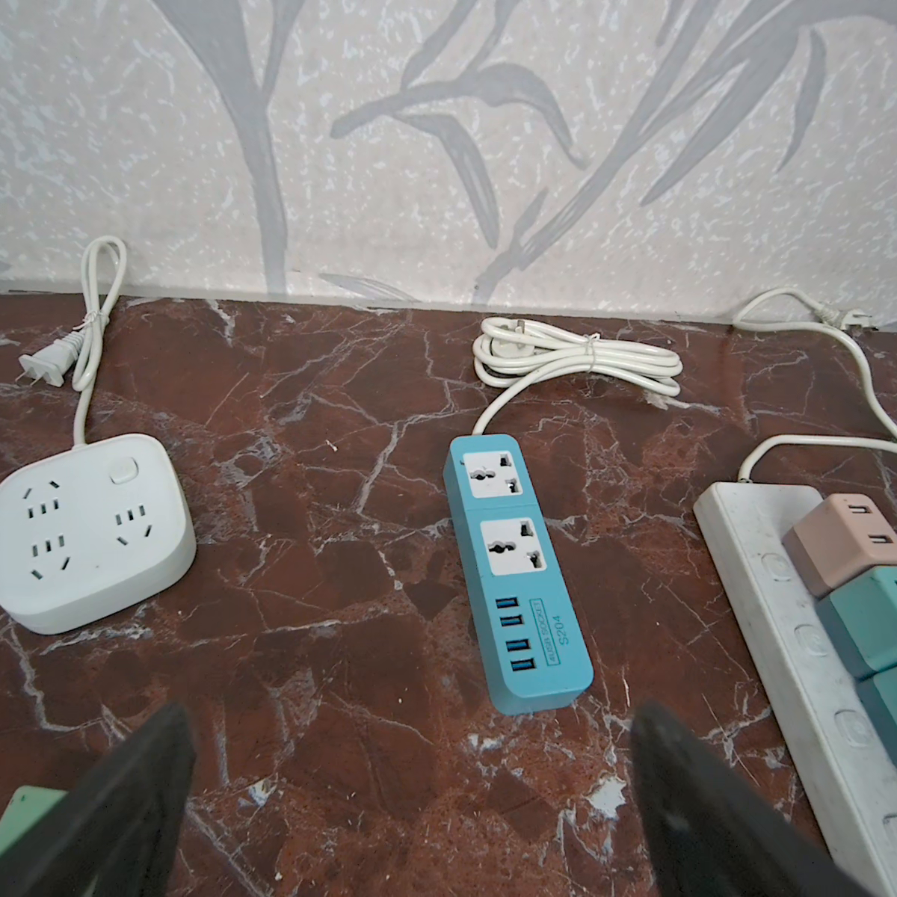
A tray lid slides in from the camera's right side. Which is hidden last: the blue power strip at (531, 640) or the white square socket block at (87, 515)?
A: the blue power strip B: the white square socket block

B: the white square socket block

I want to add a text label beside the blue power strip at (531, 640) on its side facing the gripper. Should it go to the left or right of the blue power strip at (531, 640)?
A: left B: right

A: left

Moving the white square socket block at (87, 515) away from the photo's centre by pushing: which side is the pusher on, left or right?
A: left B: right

B: right

